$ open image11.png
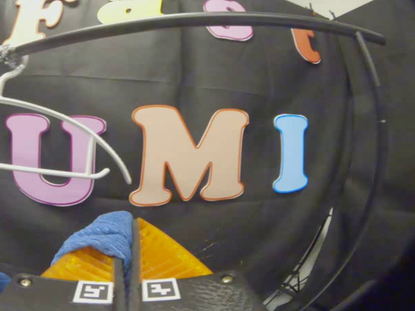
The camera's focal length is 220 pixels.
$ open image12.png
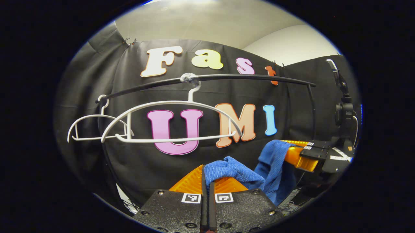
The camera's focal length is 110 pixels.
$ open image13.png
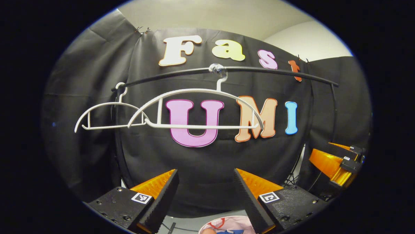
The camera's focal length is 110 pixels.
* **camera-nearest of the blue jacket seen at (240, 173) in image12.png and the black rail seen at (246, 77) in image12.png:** the blue jacket
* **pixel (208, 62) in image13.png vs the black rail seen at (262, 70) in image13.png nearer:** the black rail seen at (262, 70) in image13.png
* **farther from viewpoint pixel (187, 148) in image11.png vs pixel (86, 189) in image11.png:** pixel (187, 148) in image11.png
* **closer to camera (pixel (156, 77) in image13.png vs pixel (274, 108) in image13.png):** pixel (156, 77) in image13.png
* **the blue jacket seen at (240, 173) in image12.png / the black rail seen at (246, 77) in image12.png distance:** 0.242 m
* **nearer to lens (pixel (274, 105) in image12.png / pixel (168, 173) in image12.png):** pixel (168, 173) in image12.png
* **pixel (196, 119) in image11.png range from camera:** 0.612 m
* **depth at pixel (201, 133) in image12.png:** 0.566 m
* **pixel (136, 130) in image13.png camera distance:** 0.526 m
